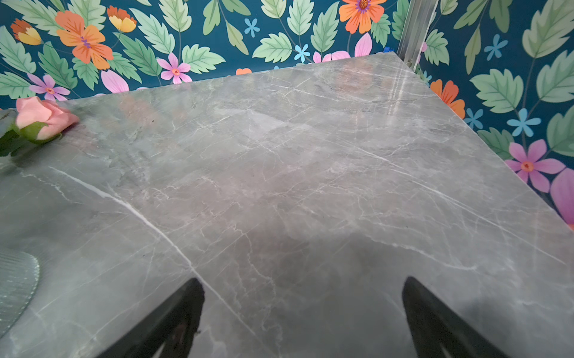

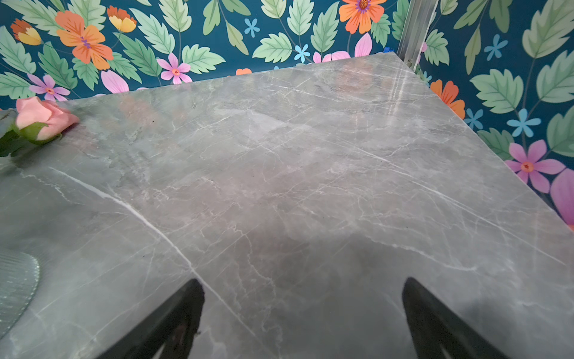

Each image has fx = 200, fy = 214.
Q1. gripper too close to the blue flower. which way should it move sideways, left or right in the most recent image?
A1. left

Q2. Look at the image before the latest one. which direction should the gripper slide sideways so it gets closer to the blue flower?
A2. right

